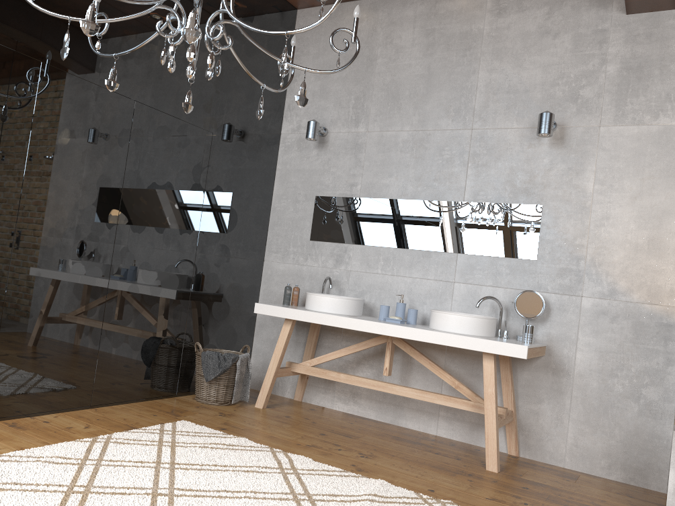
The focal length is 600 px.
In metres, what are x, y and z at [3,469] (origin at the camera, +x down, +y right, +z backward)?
(0.93, -1.43, -2.55)

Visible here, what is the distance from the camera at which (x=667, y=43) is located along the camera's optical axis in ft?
12.4

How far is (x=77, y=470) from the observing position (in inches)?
105

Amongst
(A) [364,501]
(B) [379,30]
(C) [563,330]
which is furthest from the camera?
(B) [379,30]

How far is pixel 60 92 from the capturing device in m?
3.42

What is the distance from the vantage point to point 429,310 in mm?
4385

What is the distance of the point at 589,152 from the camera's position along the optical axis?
3950 millimetres

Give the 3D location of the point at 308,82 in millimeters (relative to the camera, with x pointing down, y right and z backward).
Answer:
(-1472, -247, -5159)

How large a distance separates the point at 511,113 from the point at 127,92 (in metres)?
2.62

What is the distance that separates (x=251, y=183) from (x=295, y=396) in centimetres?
180

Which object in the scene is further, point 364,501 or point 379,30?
point 379,30

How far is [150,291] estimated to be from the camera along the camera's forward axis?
4121mm

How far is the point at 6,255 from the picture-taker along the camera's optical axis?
10.6ft

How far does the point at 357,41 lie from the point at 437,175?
1.80 meters

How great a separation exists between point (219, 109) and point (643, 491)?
3829 millimetres

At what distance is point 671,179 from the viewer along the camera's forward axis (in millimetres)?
3694

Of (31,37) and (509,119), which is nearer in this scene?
(31,37)

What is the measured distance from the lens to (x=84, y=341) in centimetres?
370

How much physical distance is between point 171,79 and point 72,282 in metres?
1.54

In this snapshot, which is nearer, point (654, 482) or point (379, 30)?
point (654, 482)

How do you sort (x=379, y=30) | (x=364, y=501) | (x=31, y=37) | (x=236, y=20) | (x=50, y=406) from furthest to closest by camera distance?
(x=379, y=30) → (x=50, y=406) → (x=31, y=37) → (x=364, y=501) → (x=236, y=20)

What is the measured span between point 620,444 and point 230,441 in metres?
2.37

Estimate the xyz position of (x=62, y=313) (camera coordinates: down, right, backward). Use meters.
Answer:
(0.36, -1.64, -3.55)
